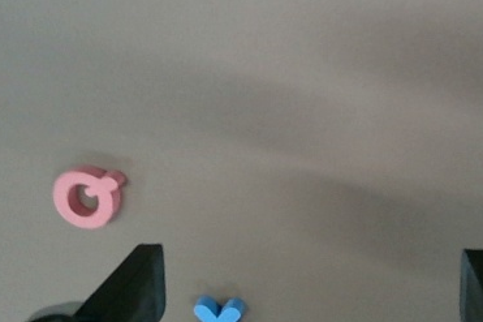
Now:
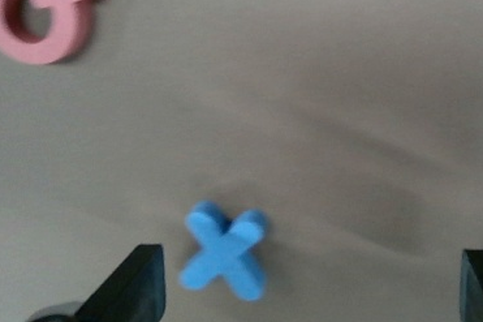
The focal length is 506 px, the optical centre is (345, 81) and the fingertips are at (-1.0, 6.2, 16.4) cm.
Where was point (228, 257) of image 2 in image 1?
out of view
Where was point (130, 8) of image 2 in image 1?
[144, 186]
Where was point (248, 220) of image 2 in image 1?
[232, 305]
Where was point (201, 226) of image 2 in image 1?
[203, 312]
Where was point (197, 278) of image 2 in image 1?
out of view
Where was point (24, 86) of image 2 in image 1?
[85, 239]
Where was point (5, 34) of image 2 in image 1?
[71, 214]
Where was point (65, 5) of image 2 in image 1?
[105, 193]
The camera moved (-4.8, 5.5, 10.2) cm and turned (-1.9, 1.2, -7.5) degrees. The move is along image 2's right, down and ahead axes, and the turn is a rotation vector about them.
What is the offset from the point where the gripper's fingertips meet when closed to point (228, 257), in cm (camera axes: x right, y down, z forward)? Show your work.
Same point in image 1: out of view, so can't triangulate
Depth ≈ 16.9 cm
Right of the camera = (x − centre x) × depth ÷ focal length = (228 − 345) × 16.9 ÷ 506 = -3.9 cm
Down from the camera = (y − centre y) × depth ÷ focal length = (257 − 81) × 16.9 ÷ 506 = 5.9 cm
Offset = (right, down, depth) − fingertips = (-3.9, 5.9, 16.9) − (-1.0, 6.2, 16.4) = (-2.9, -0.3, 0.5) cm
Would closing now pinch that exact spot? maybe
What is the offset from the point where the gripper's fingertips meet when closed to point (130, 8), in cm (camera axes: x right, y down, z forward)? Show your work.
Same point in image 1: (144, 186)
Lens distortion: small
Without the rotation = (144, 186) rotated by (1.9, -1.2, 7.5) degrees = (122, 142)
Parallax in y = 142 − 8 = 134 px
Pixels from centre = 142 − 81 = 61 px
Depth = (focal length × move down − pixels from centre × move ahead) ÷ parallax = (506 × 5.5 − 61 × 10.2) ÷ 134 = (2783 − 622.2) ÷ 134 = 2160.8 ÷ 134 = 16.1 cm
Right of the camera = (x − centre x) × depth ÷ focal length = (130 − 345) × 16.1 ÷ 506 = -6.8 cm
Down from the camera = (y − centre y) × depth ÷ focal length = (8 − 81) × 16.1 ÷ 506 = -2.3 cm
Offset = (right, down, depth) − fingertips = (-6.8, -2.3, 16.1) − (-1.0, 6.2, 16.4) = (-5.8, -8.5, -0.3) cm
Would closing now pinch that exact spot? no
